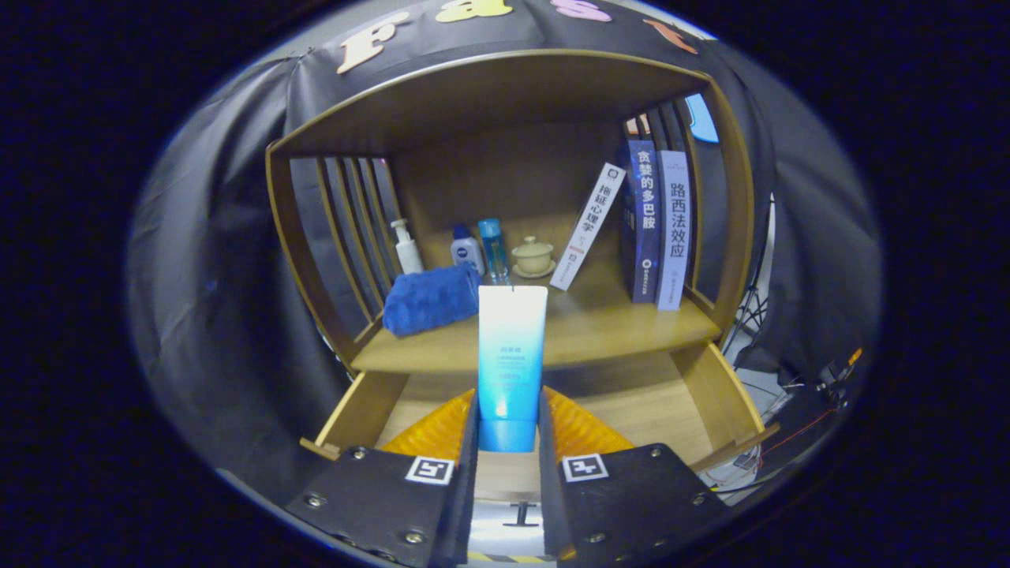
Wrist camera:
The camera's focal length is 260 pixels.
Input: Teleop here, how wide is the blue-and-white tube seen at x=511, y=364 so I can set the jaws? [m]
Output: 0.034 metres, roughly.
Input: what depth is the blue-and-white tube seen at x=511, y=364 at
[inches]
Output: The camera is 5.1 inches from the blue-and-white tube seen at x=511, y=364.
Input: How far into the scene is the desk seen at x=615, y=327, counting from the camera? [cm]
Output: 32.9 centimetres.
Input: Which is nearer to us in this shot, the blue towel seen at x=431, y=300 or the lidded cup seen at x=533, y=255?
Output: The blue towel, by the look of it.
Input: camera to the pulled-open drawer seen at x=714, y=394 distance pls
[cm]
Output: I'd say 23.9 centimetres.
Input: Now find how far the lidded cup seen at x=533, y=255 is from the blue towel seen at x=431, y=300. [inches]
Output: Roughly 8.4 inches in a straight line.
